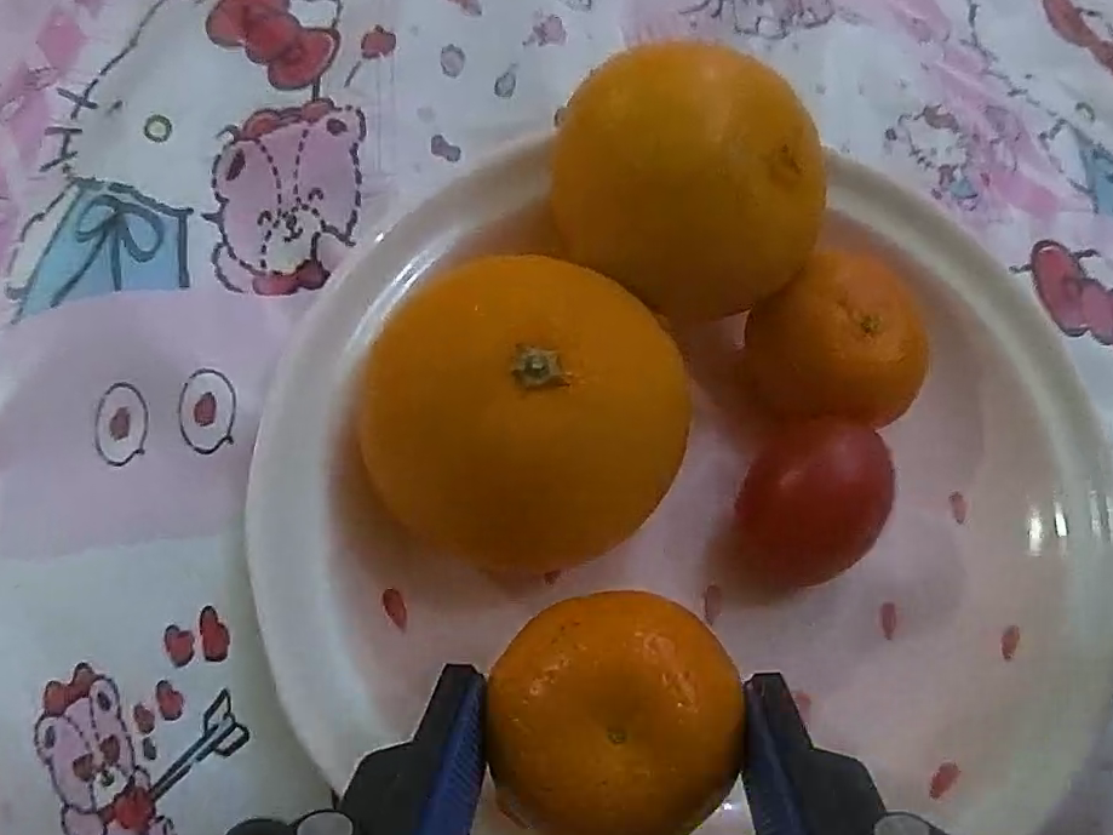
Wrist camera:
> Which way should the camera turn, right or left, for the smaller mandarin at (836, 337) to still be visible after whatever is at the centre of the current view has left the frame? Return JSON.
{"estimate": "right"}
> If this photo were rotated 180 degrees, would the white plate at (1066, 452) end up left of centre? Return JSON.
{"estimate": "yes"}
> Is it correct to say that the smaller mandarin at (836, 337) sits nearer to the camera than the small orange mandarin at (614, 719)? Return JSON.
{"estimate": "no"}
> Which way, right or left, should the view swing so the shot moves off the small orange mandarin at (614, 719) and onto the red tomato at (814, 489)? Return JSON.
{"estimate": "right"}
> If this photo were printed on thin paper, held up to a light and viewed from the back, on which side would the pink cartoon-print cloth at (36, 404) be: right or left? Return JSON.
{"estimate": "right"}
